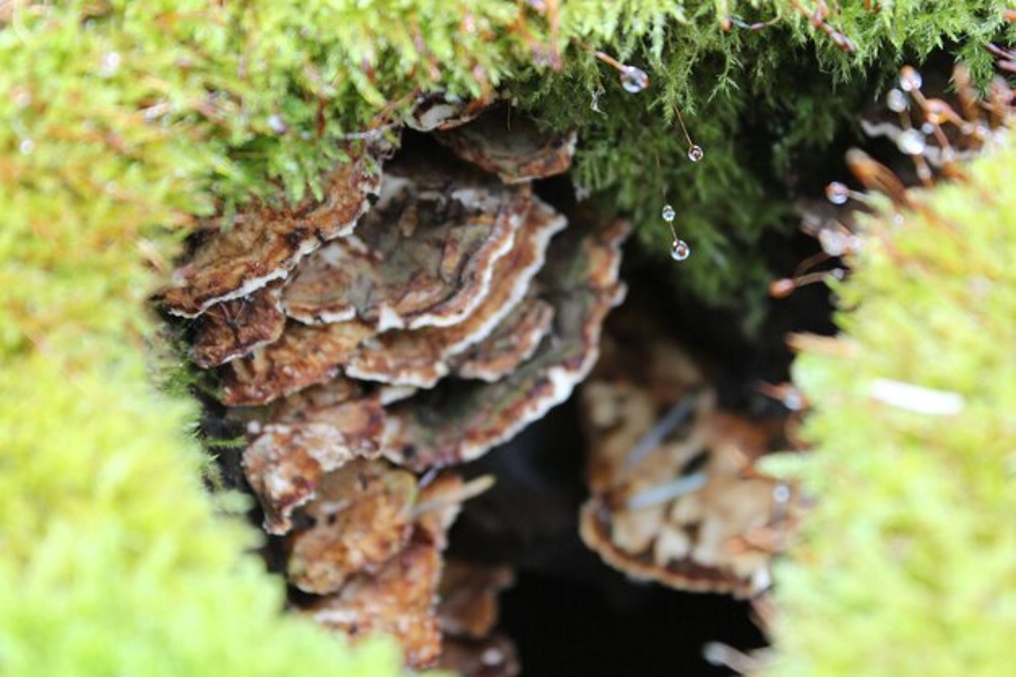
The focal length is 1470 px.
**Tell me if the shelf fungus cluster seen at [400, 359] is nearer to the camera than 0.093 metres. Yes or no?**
no

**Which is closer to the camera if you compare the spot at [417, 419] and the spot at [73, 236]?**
the spot at [73, 236]

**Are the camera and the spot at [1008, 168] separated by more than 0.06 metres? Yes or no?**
yes

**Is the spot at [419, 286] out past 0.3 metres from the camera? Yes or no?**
no

